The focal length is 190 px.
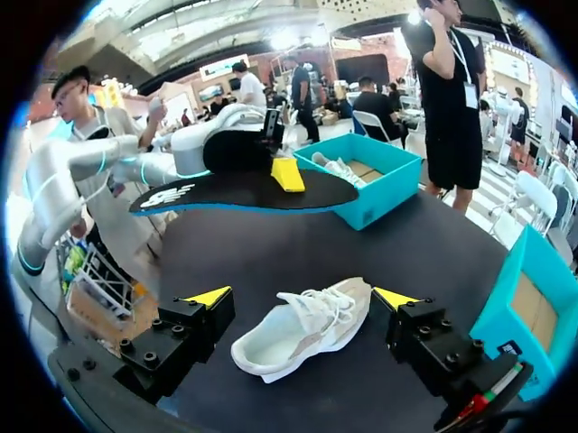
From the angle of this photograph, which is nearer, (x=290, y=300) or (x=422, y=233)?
(x=290, y=300)

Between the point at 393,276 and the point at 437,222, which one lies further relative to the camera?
the point at 437,222

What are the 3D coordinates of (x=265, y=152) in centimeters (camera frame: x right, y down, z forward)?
(-4.9, -9.2, 23.8)

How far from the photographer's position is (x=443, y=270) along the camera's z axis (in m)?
0.364

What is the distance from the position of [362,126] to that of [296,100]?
131.2cm

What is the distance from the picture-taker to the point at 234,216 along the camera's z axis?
0.689 m

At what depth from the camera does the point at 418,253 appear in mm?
421

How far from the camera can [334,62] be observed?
163.07 inches

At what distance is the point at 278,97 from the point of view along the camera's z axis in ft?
9.885

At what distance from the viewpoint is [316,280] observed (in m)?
0.432

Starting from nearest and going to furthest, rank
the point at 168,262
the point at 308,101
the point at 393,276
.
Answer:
the point at 393,276
the point at 168,262
the point at 308,101

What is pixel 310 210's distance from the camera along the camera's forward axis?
0.164m

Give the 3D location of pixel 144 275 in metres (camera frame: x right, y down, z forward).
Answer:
(-0.812, 0.275, 0.696)

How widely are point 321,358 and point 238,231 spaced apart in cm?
47.4

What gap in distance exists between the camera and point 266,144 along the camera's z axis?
0.229 meters

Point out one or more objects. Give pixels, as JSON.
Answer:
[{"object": "teal shoebox", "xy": [384, 175]}]

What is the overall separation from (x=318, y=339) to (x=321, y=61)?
634.8 centimetres

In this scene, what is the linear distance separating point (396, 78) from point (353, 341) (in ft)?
17.492
